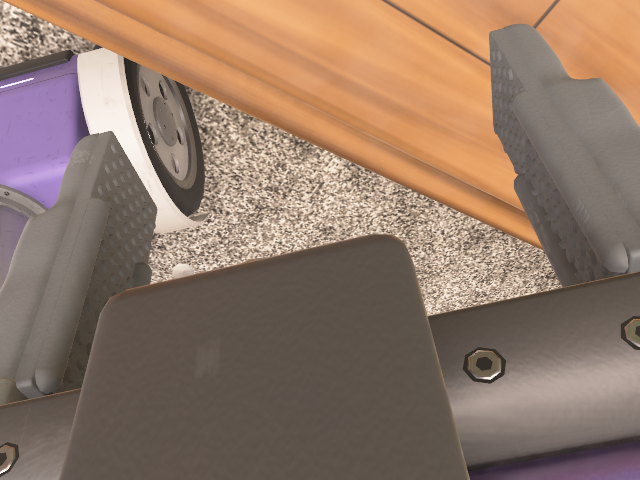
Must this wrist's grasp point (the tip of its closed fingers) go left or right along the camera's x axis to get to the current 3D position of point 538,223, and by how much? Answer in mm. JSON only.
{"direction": "right", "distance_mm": 49}

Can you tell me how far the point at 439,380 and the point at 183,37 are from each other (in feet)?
1.11

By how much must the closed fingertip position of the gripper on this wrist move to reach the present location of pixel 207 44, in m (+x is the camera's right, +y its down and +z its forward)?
(-0.062, -0.085, 0.192)

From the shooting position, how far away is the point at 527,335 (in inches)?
2.74

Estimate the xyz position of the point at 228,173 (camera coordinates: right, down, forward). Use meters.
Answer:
(-0.204, -0.148, 1.330)

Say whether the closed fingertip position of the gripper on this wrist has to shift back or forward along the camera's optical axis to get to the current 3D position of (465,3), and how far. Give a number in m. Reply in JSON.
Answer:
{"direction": "forward", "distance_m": 0.185}

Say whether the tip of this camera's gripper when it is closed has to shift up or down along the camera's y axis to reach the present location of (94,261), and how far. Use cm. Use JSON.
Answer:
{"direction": "down", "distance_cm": 3.4}

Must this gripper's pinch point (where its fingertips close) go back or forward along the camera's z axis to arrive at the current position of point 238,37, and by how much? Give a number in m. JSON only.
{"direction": "forward", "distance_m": 0.190}

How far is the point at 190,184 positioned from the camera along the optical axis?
1069 mm

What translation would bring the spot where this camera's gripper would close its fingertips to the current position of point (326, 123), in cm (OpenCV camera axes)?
(0.9, -6.5, 32.8)

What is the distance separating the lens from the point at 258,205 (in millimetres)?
1401

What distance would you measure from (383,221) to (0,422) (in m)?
1.40

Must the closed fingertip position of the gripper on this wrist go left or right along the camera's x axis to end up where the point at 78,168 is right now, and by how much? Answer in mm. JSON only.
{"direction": "left", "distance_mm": 53}

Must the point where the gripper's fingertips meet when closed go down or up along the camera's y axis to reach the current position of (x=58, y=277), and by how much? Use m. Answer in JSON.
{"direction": "down", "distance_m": 0.036}

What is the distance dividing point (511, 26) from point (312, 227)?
4.349 ft

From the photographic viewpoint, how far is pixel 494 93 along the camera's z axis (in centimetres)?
14.9

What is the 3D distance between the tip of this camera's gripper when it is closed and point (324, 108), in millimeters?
235

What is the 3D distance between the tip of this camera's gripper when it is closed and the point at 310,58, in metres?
0.22

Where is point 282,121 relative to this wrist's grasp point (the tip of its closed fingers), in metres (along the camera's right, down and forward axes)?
(-0.027, -0.066, 0.325)

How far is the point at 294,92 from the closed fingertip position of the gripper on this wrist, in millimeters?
228
